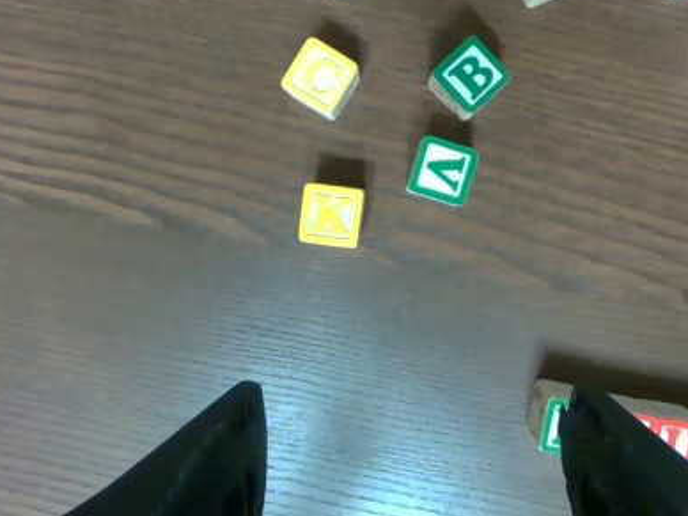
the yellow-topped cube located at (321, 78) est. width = 32 mm
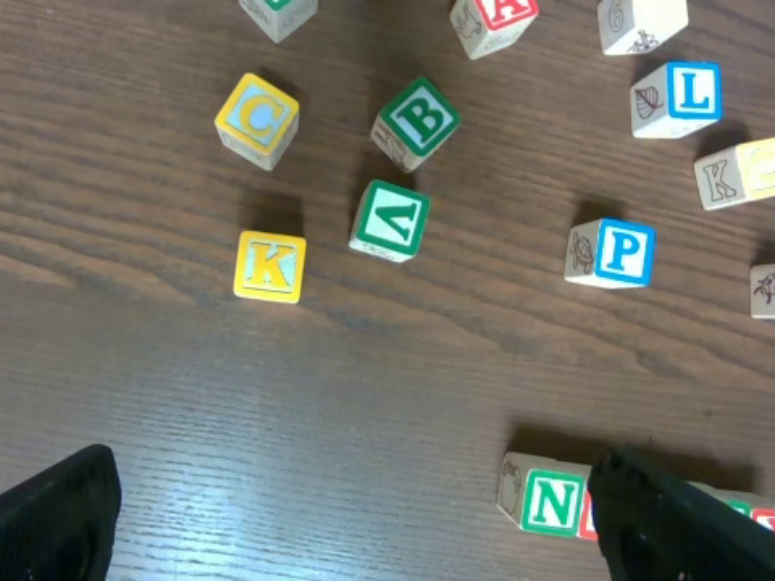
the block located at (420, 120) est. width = 39 mm
